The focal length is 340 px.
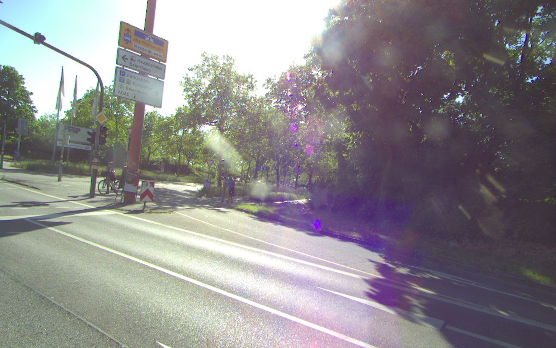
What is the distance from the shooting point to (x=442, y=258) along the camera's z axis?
9669 millimetres

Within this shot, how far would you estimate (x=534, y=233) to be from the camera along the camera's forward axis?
1092cm

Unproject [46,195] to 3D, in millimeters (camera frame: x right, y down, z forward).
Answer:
(-9552, 884, 14692)

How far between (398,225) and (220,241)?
27.6 feet

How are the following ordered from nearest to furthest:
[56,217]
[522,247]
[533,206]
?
[56,217] → [522,247] → [533,206]

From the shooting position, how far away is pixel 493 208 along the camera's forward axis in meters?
12.2

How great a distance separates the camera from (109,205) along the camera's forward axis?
46.0ft

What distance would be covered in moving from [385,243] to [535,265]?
14.6 feet

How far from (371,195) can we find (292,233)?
6.20 metres

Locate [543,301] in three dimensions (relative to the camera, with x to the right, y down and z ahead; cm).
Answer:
(552, 253, 657)

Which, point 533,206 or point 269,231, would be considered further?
point 533,206

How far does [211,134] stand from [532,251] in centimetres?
3750

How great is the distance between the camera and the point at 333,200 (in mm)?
16526

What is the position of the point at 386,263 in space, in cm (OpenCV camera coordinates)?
(280, 222, 845)

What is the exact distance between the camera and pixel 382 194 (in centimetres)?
1483

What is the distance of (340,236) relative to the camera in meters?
12.5

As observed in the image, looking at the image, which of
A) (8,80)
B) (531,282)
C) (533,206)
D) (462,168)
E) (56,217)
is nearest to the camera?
(531,282)

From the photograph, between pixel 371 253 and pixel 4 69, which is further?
pixel 4 69

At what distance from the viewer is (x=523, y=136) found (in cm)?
981

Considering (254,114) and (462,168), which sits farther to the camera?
(254,114)

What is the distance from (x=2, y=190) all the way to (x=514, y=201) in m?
20.2

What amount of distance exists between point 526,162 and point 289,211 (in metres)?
12.3

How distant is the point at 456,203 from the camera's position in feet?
42.6
